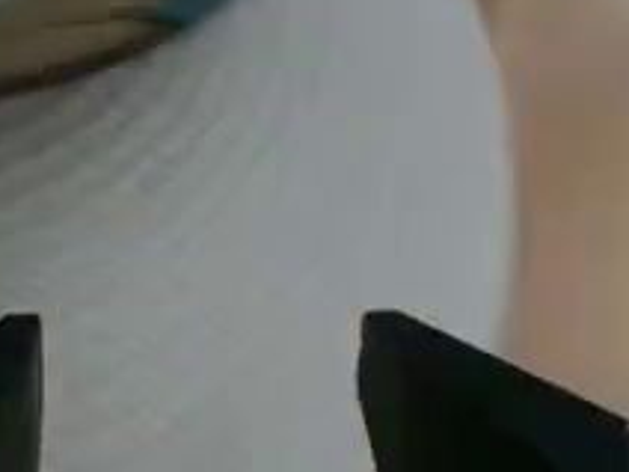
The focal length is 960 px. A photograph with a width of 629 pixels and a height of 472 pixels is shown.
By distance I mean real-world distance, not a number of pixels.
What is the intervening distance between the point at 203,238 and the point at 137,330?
0.03 metres

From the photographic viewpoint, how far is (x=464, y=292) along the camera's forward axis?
0.685 ft

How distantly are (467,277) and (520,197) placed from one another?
3.8 centimetres

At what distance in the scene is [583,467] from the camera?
73 millimetres

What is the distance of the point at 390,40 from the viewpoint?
0.25m

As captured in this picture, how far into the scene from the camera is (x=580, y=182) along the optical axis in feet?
0.86

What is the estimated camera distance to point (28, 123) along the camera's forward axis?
0.534 feet

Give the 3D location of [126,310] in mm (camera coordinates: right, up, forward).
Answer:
(-31, -12, 155)

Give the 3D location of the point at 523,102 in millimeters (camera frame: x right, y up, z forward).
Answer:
(53, 36, 269)

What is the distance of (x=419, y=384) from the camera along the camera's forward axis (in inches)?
3.65

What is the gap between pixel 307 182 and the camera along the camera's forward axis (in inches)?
7.82

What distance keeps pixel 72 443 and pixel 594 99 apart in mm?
206

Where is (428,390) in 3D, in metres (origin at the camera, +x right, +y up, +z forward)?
(0.010, -0.014, 0.091)

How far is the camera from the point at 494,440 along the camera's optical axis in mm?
80

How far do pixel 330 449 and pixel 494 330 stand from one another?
5.6 centimetres

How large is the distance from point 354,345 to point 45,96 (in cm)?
7.2

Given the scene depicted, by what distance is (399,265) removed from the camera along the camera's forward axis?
7.93 inches
